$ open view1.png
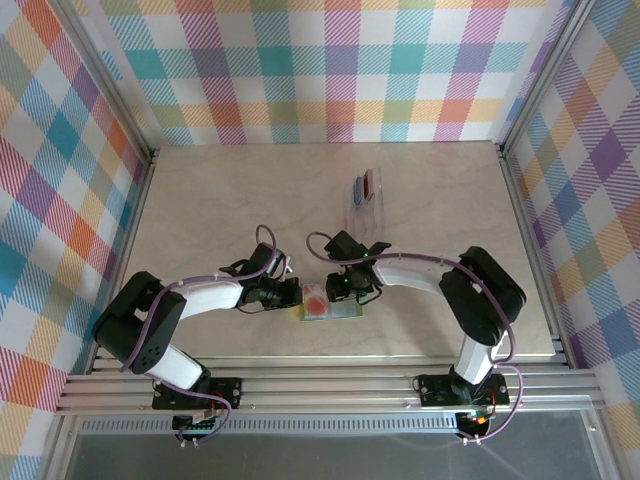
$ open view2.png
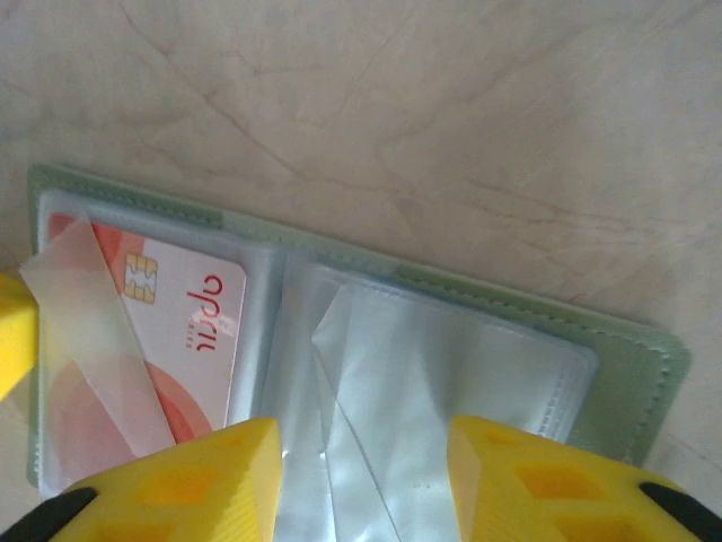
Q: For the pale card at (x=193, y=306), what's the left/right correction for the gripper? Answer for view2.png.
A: 4.0 centimetres to the left.
